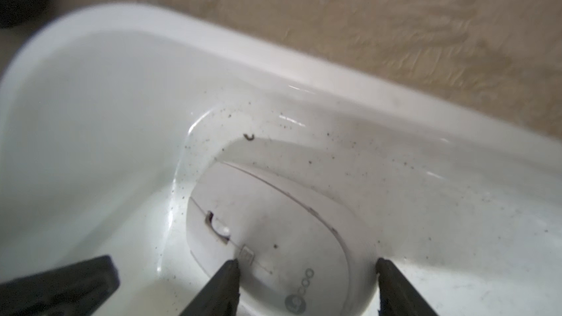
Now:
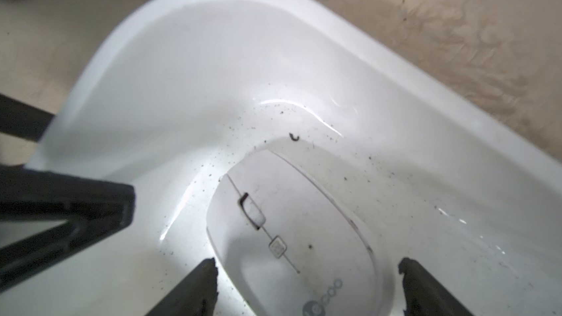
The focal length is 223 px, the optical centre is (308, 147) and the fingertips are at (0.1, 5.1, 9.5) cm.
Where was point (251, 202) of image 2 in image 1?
[216, 219]
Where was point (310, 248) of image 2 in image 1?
[275, 247]
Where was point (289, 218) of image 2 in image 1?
[251, 224]
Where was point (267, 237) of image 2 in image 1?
[236, 248]
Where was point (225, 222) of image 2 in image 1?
[200, 242]
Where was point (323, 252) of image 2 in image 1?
[288, 248]
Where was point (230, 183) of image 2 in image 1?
[195, 205]
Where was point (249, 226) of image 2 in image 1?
[219, 242]
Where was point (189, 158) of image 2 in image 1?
[158, 188]
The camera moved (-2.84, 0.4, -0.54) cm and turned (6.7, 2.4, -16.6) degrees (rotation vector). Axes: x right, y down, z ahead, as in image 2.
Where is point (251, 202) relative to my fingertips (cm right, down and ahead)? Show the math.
Match in image 1: (216, 219)
Lens distortion: small
With the camera's turn undone = (216, 219) rotated by (-6.7, -2.4, 16.6) degrees = (179, 217)
Parallax in x = 179 - 251 = -72 px
Pixels from centre = 179 - 308 = -129 px
Depth = (focal length * move right - pixels from centre * move ahead) / parallax = (223 * (-2.84) - (-129) * (-0.54)) / (-72) = (-633.32 - 69.66) / (-72) = -702.98 / (-72) = 9.8 cm
Right of the camera = (x - centre x) * depth / focal length = (251 - 308) * 9.8 / 223 = -2.5 cm
Down from the camera = (y - centre y) * depth / focal length = (202 - 147) * 9.8 / 223 = 2.4 cm
From the fingertips = (right, down, depth) - fingertips = (-2.5, 2.4, 9.8) - (0.1, 5.1, 9.5) = (-2.6, -2.7, 0.3) cm
Would the fingertips close on that exact spot? no
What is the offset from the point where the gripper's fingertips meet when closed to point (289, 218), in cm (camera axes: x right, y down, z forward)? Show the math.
Match in image 1: (251, 224)
Lens distortion: small
With the camera's turn undone = (251, 224) rotated by (-6.7, -2.4, 16.6) degrees = (213, 233)
Parallax in x = 213 - 289 = -76 px
Pixels from centre = 213 - 308 = -95 px
Depth = (focal length * move right - pixels from centre * move ahead) / parallax = (223 * (-2.84) - (-95) * (-0.54)) / (-76) = (-633.32 - 51.3) / (-76) = -684.62 / (-76) = 9.0 cm
Right of the camera: about -0.8 cm
Down from the camera: about 2.7 cm
From the fingertips = (right, down, depth) - fingertips = (-0.8, 2.7, 9.0) - (0.1, 5.1, 9.5) = (-0.9, -2.4, -0.5) cm
Would the fingertips close on that exact spot? no
